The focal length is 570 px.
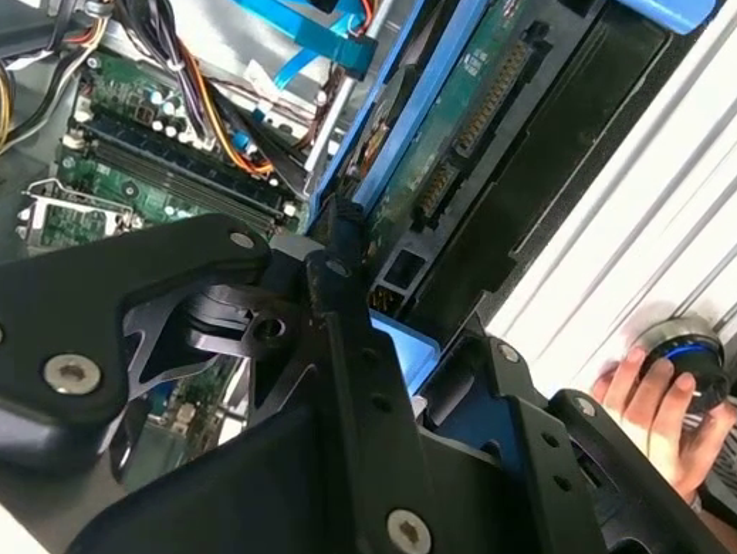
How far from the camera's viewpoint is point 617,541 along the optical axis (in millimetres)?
104

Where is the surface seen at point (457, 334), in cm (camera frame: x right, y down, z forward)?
(2.1, 1.3, 13.2)

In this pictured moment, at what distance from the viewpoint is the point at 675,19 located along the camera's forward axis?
100mm

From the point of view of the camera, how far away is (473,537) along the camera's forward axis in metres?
0.078

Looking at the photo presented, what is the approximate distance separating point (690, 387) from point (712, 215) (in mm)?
131

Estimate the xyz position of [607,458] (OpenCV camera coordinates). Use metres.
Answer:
(0.047, 0.036, 0.110)

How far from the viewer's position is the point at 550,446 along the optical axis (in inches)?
3.76

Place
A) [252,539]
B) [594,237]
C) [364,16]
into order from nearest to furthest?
[252,539] → [364,16] → [594,237]

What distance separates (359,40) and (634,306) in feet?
1.214

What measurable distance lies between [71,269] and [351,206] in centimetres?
8.8

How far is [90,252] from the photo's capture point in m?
0.089

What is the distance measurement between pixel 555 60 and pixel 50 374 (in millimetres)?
100

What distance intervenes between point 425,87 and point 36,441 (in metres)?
0.115

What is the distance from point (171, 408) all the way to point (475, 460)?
1.359 ft

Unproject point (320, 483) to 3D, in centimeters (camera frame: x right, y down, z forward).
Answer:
(-0.7, 2.8, 7.5)

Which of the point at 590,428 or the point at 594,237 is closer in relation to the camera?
the point at 590,428

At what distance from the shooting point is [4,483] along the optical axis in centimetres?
6.2

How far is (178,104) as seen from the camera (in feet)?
1.169

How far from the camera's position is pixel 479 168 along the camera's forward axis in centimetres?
11.8

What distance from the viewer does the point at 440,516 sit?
70 mm

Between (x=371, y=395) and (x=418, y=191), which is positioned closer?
(x=371, y=395)

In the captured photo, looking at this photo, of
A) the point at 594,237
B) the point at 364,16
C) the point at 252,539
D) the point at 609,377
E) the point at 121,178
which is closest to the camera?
the point at 252,539

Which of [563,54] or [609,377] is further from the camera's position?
[609,377]
